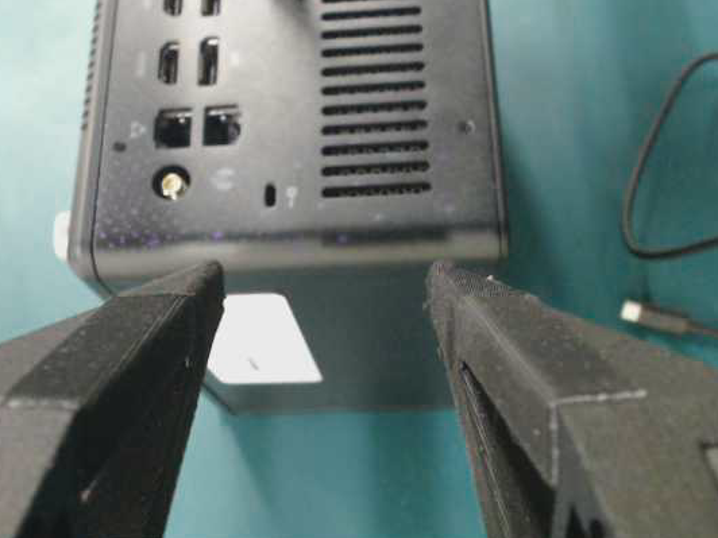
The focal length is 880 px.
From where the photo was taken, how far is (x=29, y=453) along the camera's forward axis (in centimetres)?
7.7

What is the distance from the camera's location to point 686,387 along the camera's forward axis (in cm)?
9.0

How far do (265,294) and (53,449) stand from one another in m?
0.17

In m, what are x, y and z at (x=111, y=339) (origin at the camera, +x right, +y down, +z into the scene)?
(-0.030, 0.009, 0.106)

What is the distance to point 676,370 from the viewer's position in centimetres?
9.5

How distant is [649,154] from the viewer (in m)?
0.44

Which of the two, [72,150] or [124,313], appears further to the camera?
[72,150]

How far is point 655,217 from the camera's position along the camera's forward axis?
42.8cm

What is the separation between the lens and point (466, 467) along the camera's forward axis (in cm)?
38.5

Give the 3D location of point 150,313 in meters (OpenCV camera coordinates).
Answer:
(-0.028, 0.006, 0.117)

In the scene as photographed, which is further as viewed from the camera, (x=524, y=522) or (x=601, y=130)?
(x=601, y=130)

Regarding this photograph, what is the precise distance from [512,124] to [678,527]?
0.39 m

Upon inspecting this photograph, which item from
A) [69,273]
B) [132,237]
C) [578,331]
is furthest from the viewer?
[69,273]

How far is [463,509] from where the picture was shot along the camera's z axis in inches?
14.90

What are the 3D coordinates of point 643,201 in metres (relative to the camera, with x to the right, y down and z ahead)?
(0.138, -0.033, 0.432)

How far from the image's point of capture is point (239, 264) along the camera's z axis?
9.05 inches

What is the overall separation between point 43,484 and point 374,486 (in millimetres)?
320

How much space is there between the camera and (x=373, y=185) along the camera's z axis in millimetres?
233

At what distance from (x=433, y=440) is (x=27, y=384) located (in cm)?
31.5

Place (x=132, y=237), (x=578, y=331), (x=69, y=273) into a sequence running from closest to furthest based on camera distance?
1. (x=578, y=331)
2. (x=132, y=237)
3. (x=69, y=273)

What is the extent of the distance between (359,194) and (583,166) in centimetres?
23.5

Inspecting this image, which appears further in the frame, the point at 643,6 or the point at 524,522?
the point at 643,6
